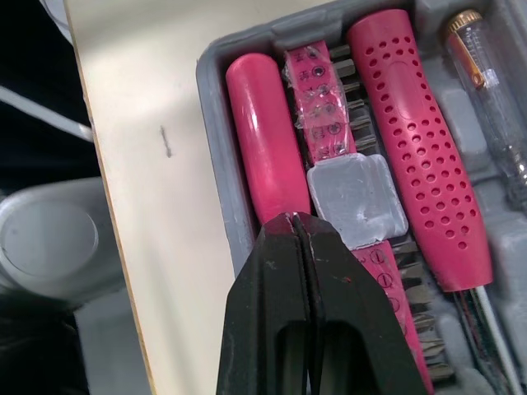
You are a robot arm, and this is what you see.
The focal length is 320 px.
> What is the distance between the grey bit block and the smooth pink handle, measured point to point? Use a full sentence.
As the crow flies, the grey bit block to the smooth pink handle is 38 millimetres.
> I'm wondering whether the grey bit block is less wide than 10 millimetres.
no
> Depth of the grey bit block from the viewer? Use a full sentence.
The z-distance from the camera to the grey bit block is 108 millimetres.
